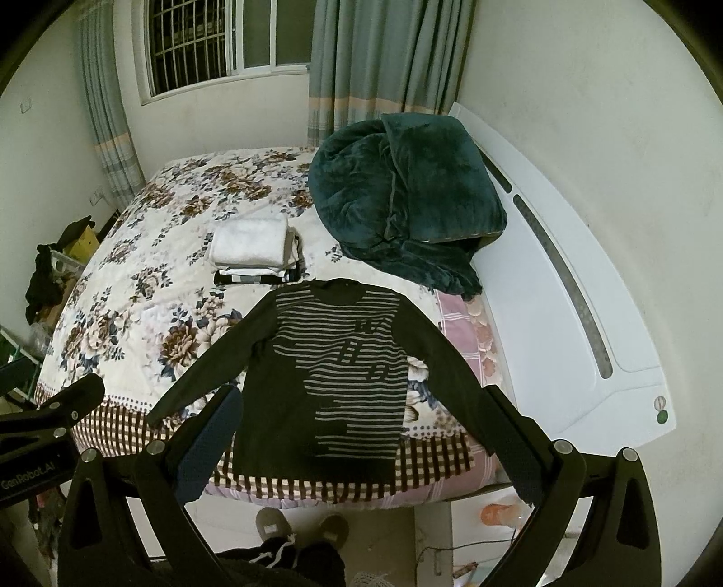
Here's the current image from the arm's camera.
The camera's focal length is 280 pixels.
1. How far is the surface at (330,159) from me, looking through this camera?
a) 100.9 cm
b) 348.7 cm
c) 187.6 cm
a) 100.9 cm
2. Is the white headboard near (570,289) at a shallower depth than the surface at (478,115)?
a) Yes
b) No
a) Yes
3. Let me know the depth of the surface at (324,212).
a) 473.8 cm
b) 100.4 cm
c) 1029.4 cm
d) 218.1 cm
b) 100.4 cm
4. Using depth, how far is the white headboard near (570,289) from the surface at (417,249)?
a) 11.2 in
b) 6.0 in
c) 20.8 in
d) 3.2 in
c) 20.8 in
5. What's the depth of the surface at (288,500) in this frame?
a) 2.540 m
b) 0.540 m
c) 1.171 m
b) 0.540 m
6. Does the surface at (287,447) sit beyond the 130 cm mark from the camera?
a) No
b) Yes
a) No
